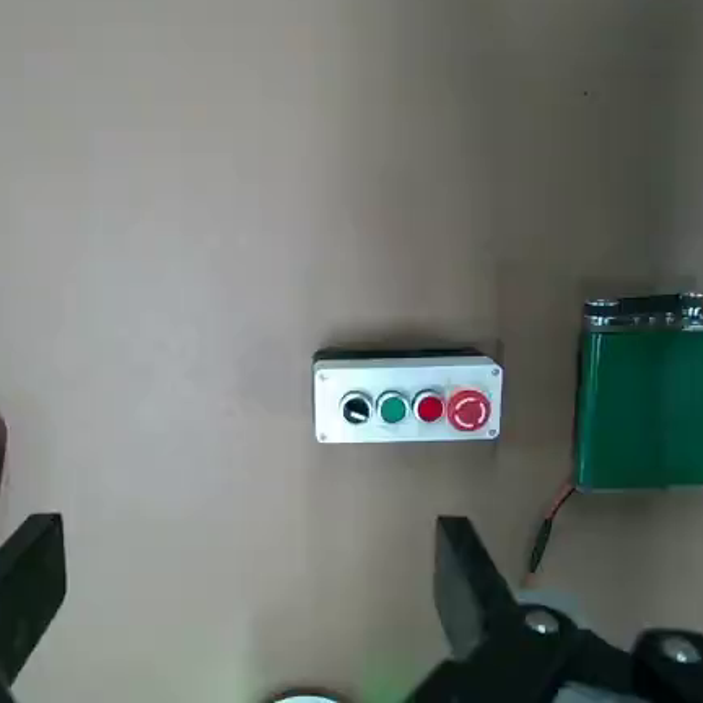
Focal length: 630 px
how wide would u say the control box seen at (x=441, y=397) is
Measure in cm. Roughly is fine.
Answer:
8 centimetres
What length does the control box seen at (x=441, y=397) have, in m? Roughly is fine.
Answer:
0.17 metres
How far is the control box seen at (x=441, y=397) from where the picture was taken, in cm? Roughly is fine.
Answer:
57 centimetres
